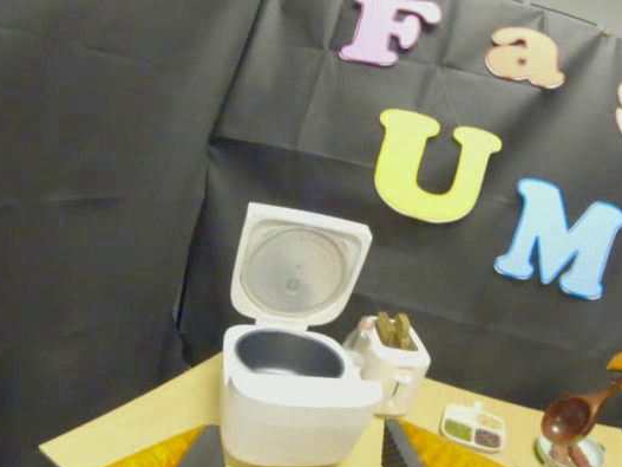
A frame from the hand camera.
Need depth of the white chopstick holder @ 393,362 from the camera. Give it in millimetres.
approx. 756 mm

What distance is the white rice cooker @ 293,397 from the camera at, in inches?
approx. 19.9 in

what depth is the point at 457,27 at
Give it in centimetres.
approx. 100.7 cm

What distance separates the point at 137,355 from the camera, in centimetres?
approx. 112.5 cm

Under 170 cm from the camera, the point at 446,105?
yes

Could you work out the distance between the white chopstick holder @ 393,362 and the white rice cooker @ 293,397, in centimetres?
approx. 32.8 cm

